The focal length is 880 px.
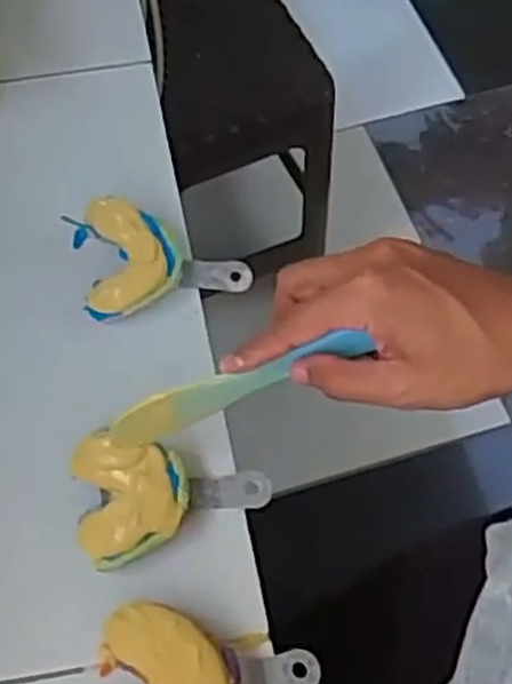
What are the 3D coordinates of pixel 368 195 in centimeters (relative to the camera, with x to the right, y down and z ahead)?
(19.8, -26.5, 161.0)

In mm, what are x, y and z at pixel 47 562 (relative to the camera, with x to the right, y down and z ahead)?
(-126, 133, 528)

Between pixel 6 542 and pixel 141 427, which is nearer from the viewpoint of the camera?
pixel 141 427

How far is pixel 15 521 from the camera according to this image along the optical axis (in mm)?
529

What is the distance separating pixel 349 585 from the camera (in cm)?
102.1

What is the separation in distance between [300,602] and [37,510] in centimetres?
54.3

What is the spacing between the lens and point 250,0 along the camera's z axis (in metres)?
1.130

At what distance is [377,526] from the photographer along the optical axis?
3.381ft

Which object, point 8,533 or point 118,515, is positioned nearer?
point 118,515

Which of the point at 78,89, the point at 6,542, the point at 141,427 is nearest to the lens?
the point at 141,427

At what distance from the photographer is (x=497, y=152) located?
1615 millimetres

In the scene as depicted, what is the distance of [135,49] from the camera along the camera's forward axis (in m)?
0.788

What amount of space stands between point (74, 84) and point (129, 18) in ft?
0.578

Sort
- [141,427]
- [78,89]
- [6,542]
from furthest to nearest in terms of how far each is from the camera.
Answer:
[78,89] → [6,542] → [141,427]

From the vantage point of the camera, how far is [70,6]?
75.6 cm

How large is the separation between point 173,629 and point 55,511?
0.137 meters

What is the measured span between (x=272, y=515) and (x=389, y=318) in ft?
2.193

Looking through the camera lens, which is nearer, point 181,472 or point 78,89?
point 181,472

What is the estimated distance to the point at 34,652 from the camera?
0.503m

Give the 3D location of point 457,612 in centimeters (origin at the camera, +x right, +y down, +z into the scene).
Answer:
(21.3, 29.0, 100.0)

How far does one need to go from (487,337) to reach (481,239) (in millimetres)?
1242

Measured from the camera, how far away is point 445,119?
5.366ft

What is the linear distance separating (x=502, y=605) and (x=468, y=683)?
37mm
